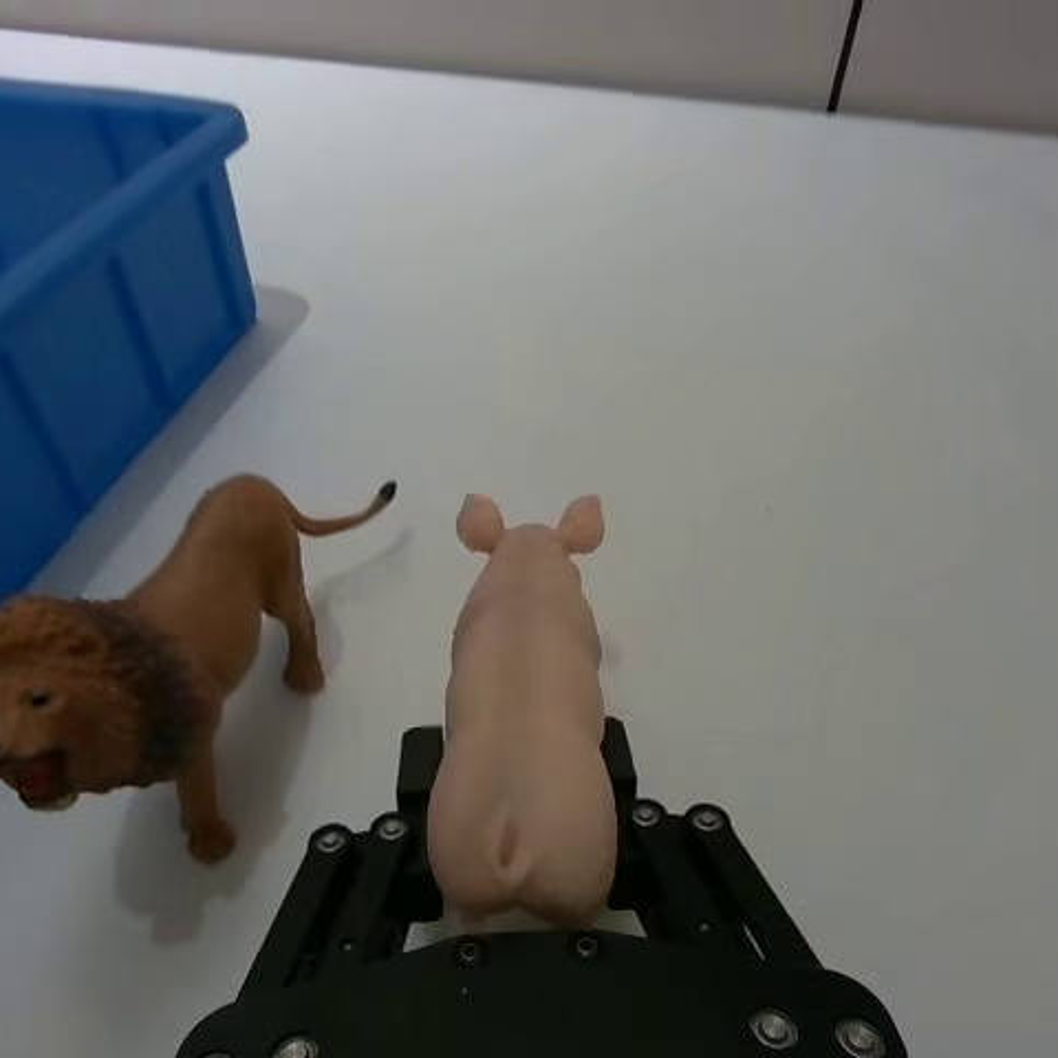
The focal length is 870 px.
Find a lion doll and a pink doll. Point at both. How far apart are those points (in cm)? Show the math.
Lion doll: at (159, 653), depth ≈ 14.6 cm
Pink doll: at (527, 640), depth ≈ 15.4 cm
Difference in the image plane ≈ 6.2 cm
Depth difference = 15.4 − 14.6 = 0.8 cm
Straight-line distance = √(difference in the image plane² + depth difference²) = √(6.2² + 0.8²) = 6.3 cm
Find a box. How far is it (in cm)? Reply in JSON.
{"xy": [31, 263], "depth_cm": 20.9}
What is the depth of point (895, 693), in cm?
20.3
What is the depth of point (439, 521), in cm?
24.6
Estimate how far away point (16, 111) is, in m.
0.287
